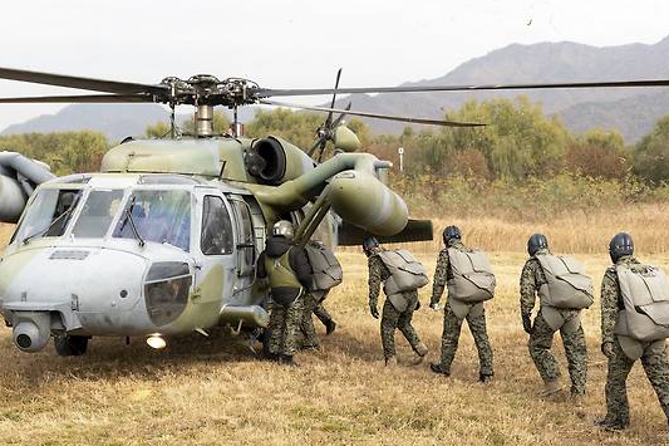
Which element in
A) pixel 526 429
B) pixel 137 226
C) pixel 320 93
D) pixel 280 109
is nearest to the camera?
pixel 526 429

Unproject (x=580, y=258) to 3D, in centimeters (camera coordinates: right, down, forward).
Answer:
(589, 84, 2006)

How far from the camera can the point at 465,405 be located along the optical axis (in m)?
7.06

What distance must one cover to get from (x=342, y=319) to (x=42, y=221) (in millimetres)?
5265

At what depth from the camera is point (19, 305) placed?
6.74 meters

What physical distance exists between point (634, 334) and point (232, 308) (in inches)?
152

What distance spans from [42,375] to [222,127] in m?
32.3

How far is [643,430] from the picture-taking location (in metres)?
6.49

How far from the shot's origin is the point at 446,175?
41859mm

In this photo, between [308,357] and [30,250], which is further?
[308,357]

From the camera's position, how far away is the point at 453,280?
820 cm

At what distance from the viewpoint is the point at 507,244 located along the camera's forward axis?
72.5 ft

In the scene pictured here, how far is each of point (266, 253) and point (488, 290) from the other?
2.35 metres

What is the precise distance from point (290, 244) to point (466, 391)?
248 centimetres

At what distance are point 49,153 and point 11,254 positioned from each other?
4390cm

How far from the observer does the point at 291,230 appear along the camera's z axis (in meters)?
9.21

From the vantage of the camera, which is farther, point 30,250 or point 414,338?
point 414,338

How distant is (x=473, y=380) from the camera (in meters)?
8.31

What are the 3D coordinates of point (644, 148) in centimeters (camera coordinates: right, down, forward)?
(1816, -435, 4911)

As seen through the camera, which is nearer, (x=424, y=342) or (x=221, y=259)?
(x=221, y=259)

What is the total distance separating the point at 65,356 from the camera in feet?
28.8

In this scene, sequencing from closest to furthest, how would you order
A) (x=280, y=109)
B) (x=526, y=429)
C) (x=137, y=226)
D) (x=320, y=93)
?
(x=526, y=429)
(x=137, y=226)
(x=320, y=93)
(x=280, y=109)

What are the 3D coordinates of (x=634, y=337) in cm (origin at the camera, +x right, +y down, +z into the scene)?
(221, 84, 621)
